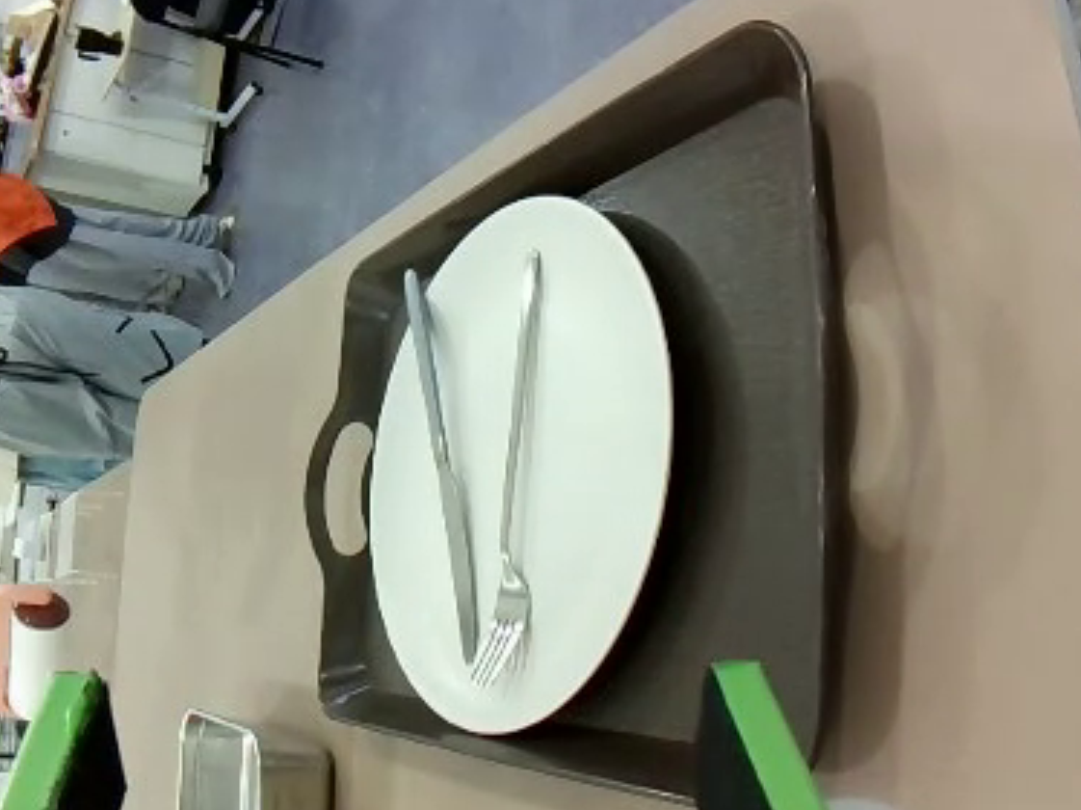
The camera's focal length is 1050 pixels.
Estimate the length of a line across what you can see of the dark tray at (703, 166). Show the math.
True size ≈ 29.6 cm
Edge pixels: (572, 131), (572, 773)
Size in pixels = 773 - 131 = 642 px
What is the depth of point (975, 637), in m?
0.290
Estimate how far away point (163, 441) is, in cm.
117.4
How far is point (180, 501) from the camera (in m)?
1.073
